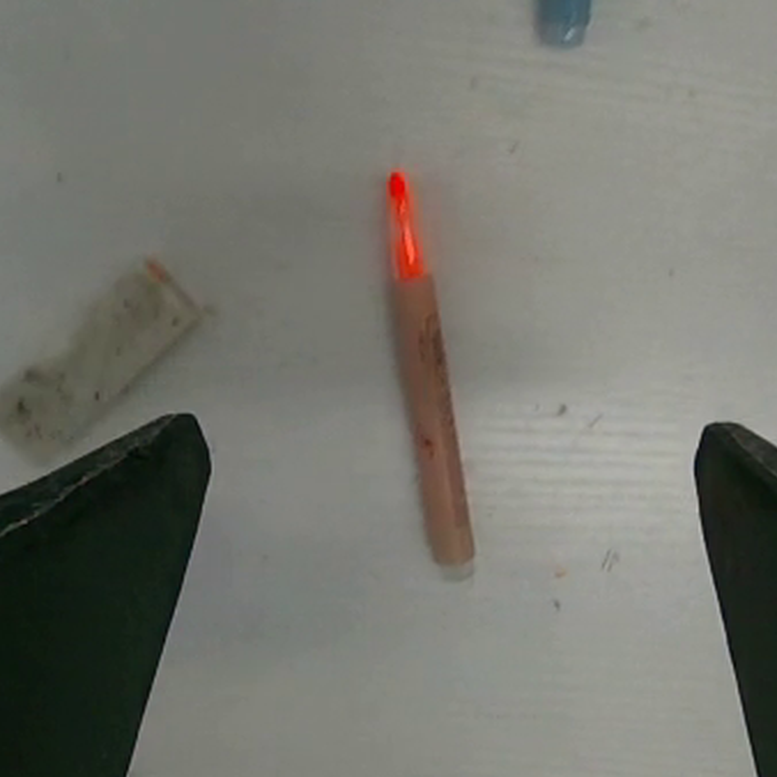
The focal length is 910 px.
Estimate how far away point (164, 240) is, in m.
0.223
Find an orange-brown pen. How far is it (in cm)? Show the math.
Pixel: (417, 316)
Edge pixels: (393, 173), (456, 578)
Size in the image = √((456 − 393)² + (578 − 173)²) = 410 px
Physical size ≈ 10.9 cm
Distance = focal length × physical size / size in the image = 910 × 10.9 / 410 = 24.2 cm
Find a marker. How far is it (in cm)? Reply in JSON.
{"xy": [566, 5], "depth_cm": 21.7}
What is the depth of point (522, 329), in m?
0.235
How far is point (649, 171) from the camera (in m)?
0.232
